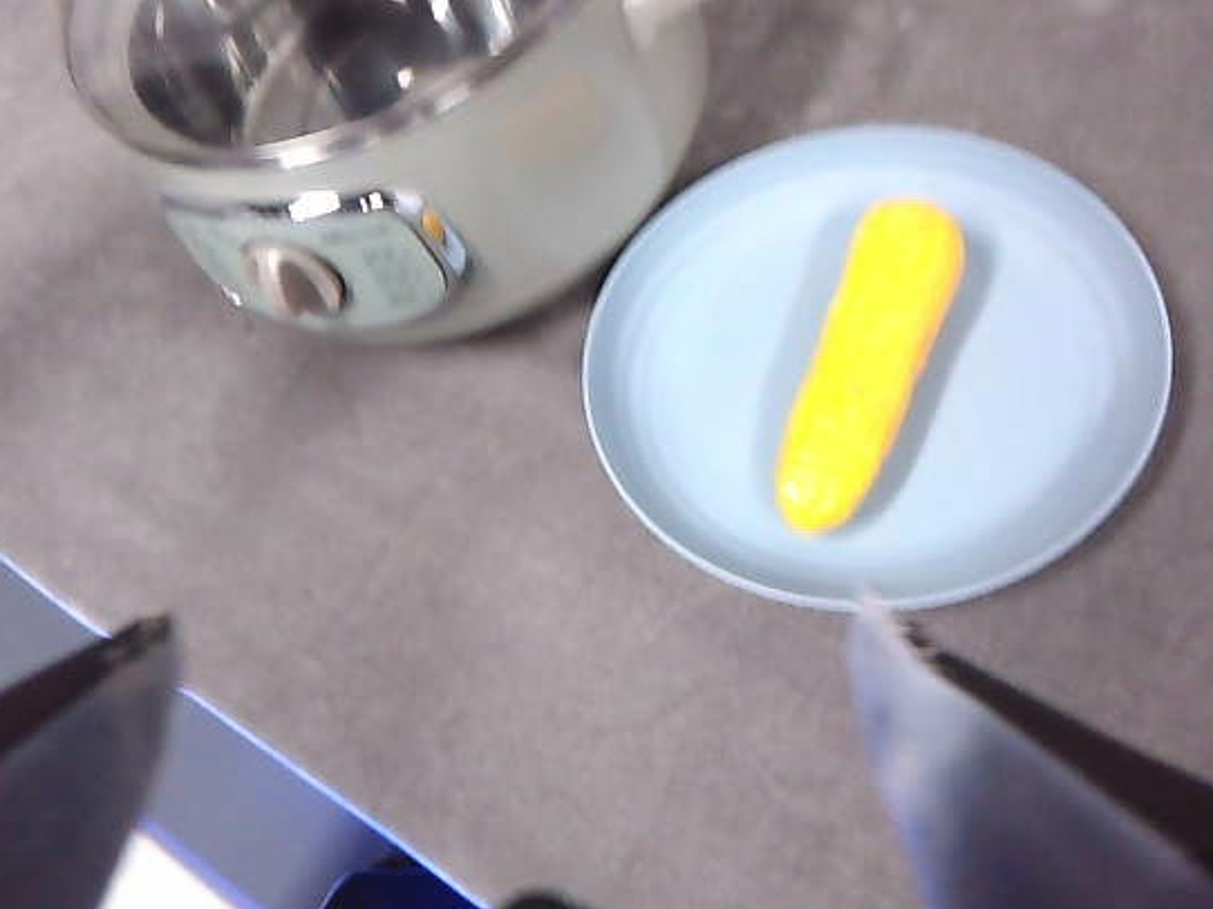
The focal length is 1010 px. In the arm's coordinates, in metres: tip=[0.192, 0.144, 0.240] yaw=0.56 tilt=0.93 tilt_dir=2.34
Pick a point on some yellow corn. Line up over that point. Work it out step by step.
Yellow corn: at (869, 363)
Going straight down, the gripper lands at: (712, 875)
Error right in the image ≈ 0.072 m
Error up in the image ≈ 0.154 m
Image right, in the arm's axes = (cos(yaw), sin(yaw)) = (cos(0.56), sin(0.56)) = (0.847, 0.531)
Image up, in the arm's axes = (-sin(yaw), cos(yaw)) = (-0.531, 0.847)
Move = error right × image right + error up × image up = 0.072 × (0.847, 0.531) + 0.154 × (-0.531, 0.847) = (-0.021, 0.169) m
New position = tip + move = (0.192, 0.144) + (-0.021, 0.169) = (0.171, 0.313) m
Length of the move = √((-0.021)² + 0.169²) = 0.170 m
Lined up already (within 0.02 m)? 0.170 ≥ 0.02, so no
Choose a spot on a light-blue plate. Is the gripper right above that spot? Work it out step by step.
Light-blue plate: at (1066, 336)
Going straight down, the gripper lands at: (712, 875)
Error right in the image ≈ 0.143 m
Error up in the image ≈ 0.174 m
Image right, in the arm's axes = (cos(yaw), sin(yaw)) = (cos(0.56), sin(0.56)) = (0.847, 0.531)
Image up, in the arm's axes = (-sin(yaw), cos(yaw)) = (-0.531, 0.847)
Move = error right × image right + error up × image up = 0.143 × (0.847, 0.531) + 0.174 × (-0.531, 0.847) = (0.029, 0.223) m
New position = tip + move = (0.192, 0.144) + (0.029, 0.223) = (0.221, 0.367) m
Length of the move = √(0.029² + 0.223²) = 0.225 m
Lined up (within 0.02 m)? 0.225 ≥ 0.02, so no
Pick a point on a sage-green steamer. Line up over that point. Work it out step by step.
Sage-green steamer: at (551, 157)
Going straight down, the gripper lands at: (712, 875)
Error right in the image ≈ -0.026 m
Error up in the image ≈ 0.225 m
Image right, in the arm's axes = (cos(yaw), sin(yaw)) = (cos(0.56), sin(0.56)) = (0.847, 0.531)
Image up, in the arm's axes = (-sin(yaw), cos(yaw)) = (-0.531, 0.847)
Move = error right × image right + error up × image up = -0.026 × (0.847, 0.531) + 0.225 × (-0.531, 0.847) = (-0.141, 0.177) m
New position = tip + move = (0.192, 0.144) + (-0.141, 0.177) = (0.051, 0.321) m
Length of the move = √((-0.141)² + 0.177²) = 0.226 m
Lined up already (within 0.02 m)? 0.226 ≥ 0.02, so no
